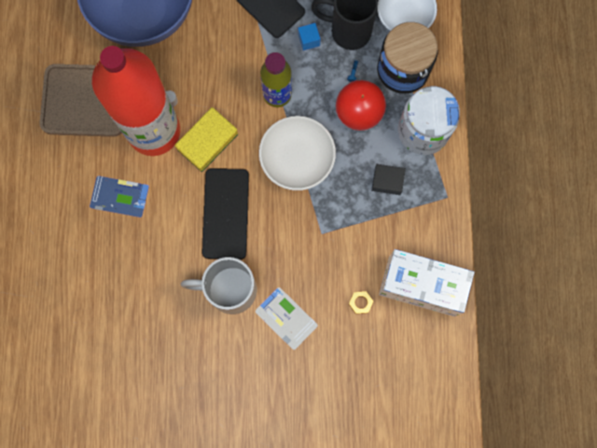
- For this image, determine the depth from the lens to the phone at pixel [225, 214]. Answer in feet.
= 4.3
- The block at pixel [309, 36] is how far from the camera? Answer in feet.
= 4.4
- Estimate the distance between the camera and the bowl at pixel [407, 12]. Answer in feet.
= 4.6
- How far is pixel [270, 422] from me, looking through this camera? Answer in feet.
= 4.2
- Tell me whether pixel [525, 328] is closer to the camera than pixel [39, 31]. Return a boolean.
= False
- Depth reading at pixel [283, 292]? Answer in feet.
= 4.3
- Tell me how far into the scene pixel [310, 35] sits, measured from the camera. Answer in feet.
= 4.4
